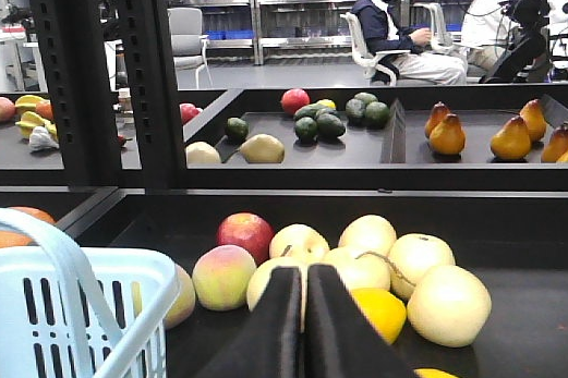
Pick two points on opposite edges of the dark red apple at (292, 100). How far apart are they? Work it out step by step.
Actual size: about 8.0 cm
Opposite edges: (283, 107), (306, 91)
Size in the image = sqrt((306 - 283)^2 + (107 - 91)^2) = 28 px
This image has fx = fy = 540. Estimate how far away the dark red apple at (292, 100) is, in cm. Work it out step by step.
Depth = focal length * actual size / size in the image = 540 * 8.0 / 28 = 154.3 cm
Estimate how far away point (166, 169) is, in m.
0.85
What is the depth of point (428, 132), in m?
1.21
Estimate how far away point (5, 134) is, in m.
1.49
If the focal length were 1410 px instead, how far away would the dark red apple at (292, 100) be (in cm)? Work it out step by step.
Depth = focal length * actual size / size in the image = 1410 * 8.0 / 28 = 402.9 cm
